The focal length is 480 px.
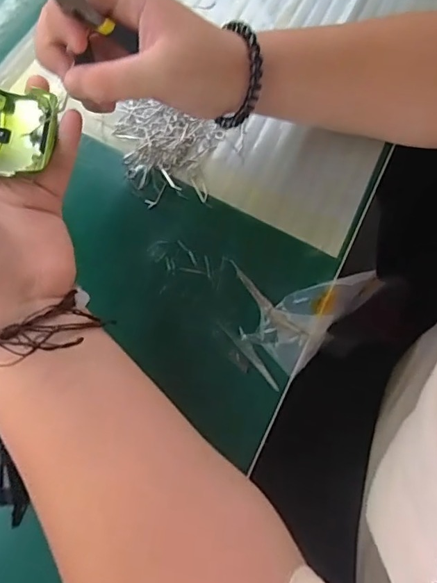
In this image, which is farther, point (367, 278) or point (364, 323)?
point (364, 323)

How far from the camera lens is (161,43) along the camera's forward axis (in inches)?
9.44

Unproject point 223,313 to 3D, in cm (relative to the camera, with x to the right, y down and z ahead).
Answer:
(0.3, 1.0, 35.4)

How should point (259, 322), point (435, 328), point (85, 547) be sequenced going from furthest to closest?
point (435, 328) → point (259, 322) → point (85, 547)

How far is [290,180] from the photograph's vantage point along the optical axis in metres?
0.367

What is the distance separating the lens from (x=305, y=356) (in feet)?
1.134

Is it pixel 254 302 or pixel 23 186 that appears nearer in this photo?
pixel 23 186

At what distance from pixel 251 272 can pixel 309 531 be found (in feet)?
0.697

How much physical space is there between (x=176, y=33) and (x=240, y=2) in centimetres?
20.9

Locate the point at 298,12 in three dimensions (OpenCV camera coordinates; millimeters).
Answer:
(74, -258, 399)

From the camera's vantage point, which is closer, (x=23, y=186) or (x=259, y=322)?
(x=23, y=186)

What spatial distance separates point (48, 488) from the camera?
0.271 m

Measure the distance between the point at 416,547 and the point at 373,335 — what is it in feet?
0.732

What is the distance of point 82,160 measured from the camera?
0.381 m

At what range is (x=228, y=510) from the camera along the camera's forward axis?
0.297 metres

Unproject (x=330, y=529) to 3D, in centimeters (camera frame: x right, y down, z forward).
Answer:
(8.6, 17.3, 43.8)

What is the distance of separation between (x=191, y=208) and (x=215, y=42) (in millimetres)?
136

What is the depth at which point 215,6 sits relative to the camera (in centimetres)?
40.6

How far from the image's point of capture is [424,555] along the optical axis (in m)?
0.253

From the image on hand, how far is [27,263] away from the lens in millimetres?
248

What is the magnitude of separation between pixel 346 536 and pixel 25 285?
0.328 metres

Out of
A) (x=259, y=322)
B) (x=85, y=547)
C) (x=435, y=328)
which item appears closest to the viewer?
(x=85, y=547)

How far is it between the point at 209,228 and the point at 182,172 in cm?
5.0
